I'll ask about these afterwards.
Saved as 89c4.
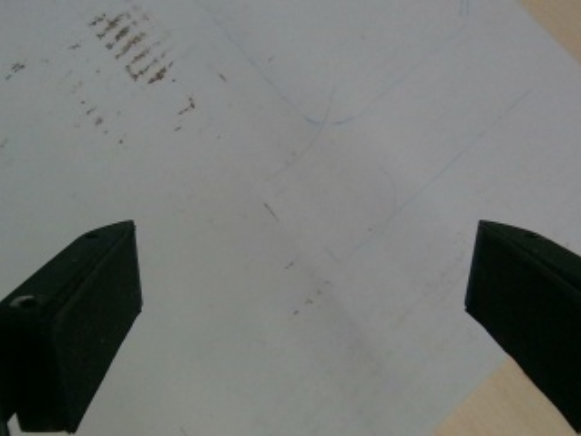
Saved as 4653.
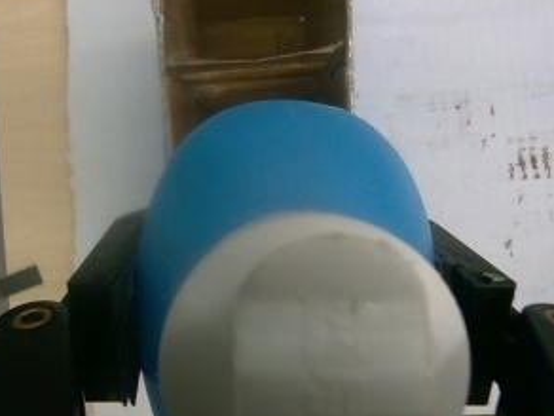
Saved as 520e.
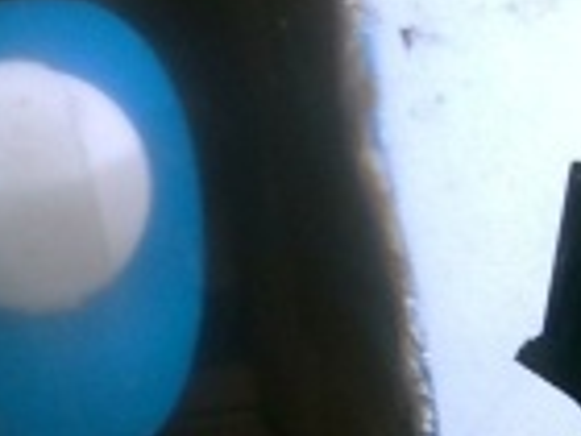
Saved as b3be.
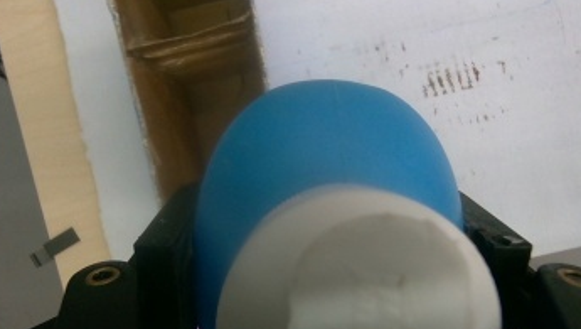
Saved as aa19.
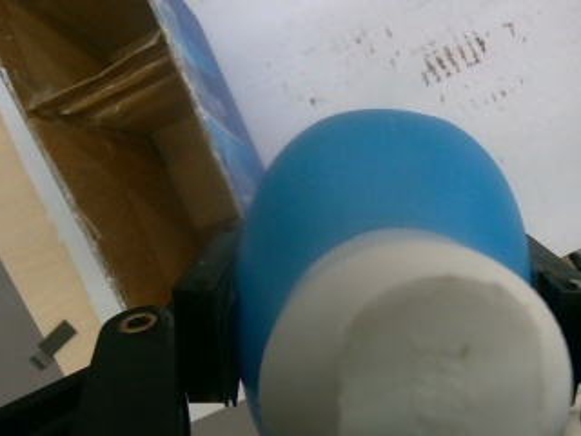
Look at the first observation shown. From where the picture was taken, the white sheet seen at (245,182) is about 28 cm away.
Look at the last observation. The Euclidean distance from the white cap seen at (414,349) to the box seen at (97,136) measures 33 cm.
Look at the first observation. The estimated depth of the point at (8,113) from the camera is 27 cm.
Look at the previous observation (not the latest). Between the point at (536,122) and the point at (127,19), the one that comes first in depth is the point at (127,19).
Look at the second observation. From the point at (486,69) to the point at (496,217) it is 14 cm.
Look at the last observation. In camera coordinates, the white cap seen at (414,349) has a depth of 5 cm.
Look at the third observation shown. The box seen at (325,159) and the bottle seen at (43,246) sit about 6 cm from each other.
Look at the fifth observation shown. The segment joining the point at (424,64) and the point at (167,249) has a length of 31 cm.
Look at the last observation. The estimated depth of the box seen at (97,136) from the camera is 32 cm.
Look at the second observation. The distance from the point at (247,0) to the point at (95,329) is 35 cm.
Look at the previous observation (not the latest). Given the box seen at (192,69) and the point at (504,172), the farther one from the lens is the point at (504,172).
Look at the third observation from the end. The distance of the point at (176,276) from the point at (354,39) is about 5 cm.
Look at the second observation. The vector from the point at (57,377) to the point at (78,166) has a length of 38 cm.
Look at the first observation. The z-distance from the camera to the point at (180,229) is 27 cm.
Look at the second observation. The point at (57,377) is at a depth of 6 cm.
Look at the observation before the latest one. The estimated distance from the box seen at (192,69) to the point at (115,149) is 16 cm.
